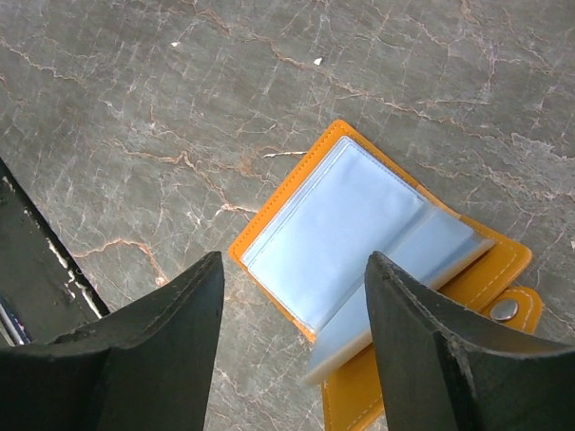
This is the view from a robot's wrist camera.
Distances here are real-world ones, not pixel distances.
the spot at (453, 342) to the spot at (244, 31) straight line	24.9 cm
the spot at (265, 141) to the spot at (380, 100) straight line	7.3 cm
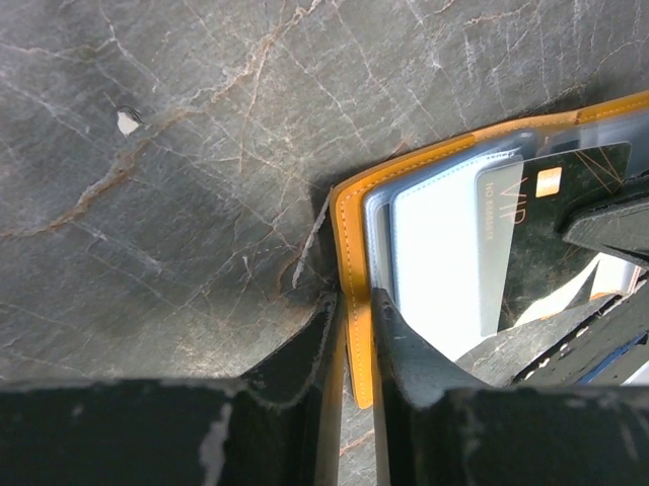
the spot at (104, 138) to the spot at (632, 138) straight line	18.6 cm
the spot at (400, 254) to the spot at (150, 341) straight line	7.7 cm
